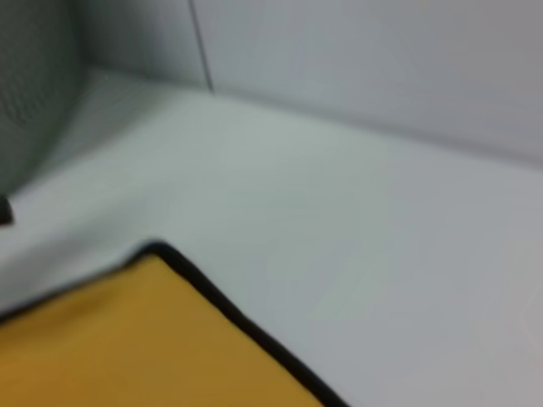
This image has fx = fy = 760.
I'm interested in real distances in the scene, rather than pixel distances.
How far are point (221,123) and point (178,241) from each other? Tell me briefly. Around 149 mm, point to point.
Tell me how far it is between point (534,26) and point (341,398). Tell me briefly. Somewhere around 237 mm.
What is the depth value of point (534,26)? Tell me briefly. Looks like 424 mm.
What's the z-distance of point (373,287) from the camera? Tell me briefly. Looks like 376 mm.
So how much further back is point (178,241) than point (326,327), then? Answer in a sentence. Point (178,241) is 78 mm farther back.
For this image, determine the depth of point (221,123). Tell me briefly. About 557 mm from the camera.
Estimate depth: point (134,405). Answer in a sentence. Its depth is about 321 mm.
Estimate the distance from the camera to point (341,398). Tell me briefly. Somewhere near 314 mm.
